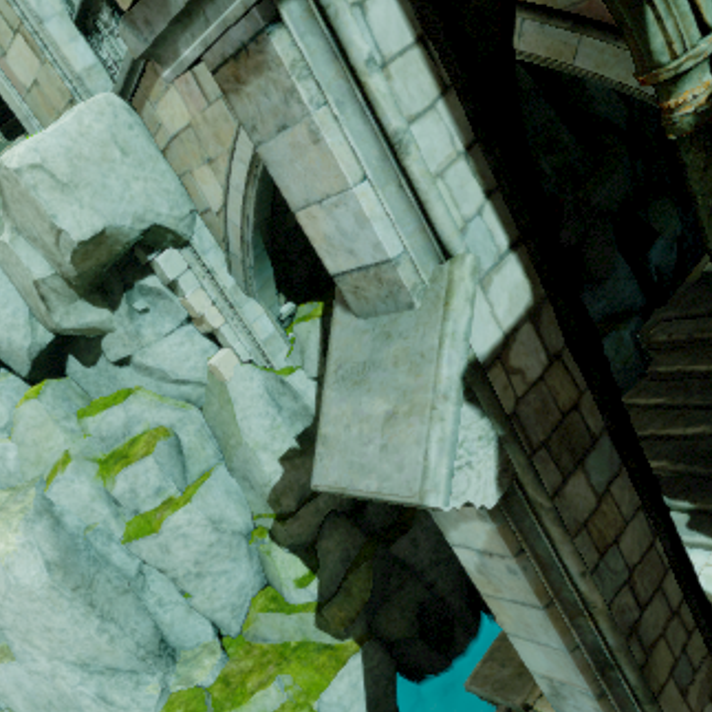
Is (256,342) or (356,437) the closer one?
(356,437)

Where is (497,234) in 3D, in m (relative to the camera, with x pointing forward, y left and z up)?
(3.65, -0.65, 0.54)

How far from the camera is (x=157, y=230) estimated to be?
12561 mm

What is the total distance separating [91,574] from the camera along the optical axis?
43.9ft

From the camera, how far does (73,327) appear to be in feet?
43.7

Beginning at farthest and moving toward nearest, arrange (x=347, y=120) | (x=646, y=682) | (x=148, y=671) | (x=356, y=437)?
(x=148, y=671), (x=646, y=682), (x=356, y=437), (x=347, y=120)

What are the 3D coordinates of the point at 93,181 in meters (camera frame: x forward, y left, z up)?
(11.53, 4.26, 2.70)

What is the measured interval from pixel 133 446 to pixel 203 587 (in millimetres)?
3384

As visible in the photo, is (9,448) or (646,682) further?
(9,448)

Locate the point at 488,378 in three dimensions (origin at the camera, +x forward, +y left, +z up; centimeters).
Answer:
(352, -61, -14)

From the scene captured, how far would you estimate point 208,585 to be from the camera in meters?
14.3

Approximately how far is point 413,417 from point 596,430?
1.30 metres

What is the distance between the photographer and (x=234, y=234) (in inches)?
504

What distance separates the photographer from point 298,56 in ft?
10.3

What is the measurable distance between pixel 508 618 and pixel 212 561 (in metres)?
10.9

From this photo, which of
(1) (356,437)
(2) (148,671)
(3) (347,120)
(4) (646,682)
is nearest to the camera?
(3) (347,120)

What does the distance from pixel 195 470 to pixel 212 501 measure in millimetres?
934

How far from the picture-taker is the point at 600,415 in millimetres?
4149

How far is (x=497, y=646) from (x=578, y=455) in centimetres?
540

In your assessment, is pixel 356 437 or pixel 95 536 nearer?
pixel 356 437

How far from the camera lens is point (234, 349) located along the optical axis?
13.8 metres

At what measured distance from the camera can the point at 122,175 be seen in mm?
11947

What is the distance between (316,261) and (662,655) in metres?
11.9
